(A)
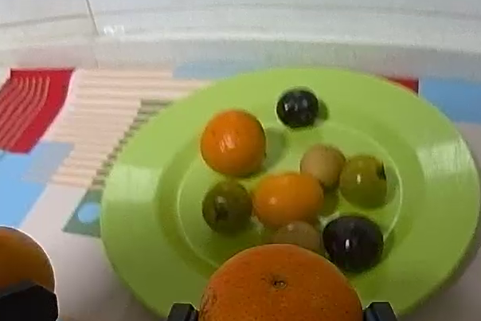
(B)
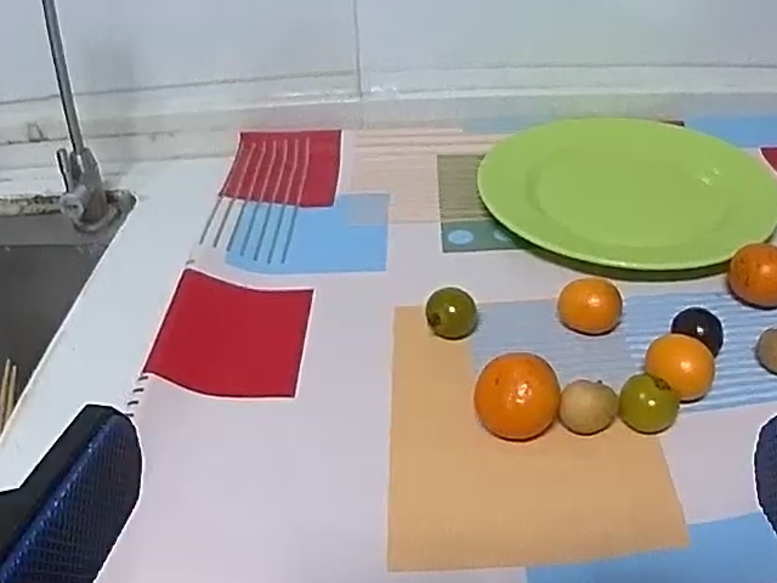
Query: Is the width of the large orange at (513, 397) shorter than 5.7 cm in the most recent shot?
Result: Yes
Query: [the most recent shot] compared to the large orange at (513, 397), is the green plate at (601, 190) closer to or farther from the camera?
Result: Farther
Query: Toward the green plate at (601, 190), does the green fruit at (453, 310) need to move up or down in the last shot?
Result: Up
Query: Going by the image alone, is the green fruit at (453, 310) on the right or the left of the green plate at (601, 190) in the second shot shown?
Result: Left
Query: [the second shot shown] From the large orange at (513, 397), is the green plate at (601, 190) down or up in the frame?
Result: Up
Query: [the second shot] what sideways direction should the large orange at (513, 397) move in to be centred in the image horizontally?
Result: Left
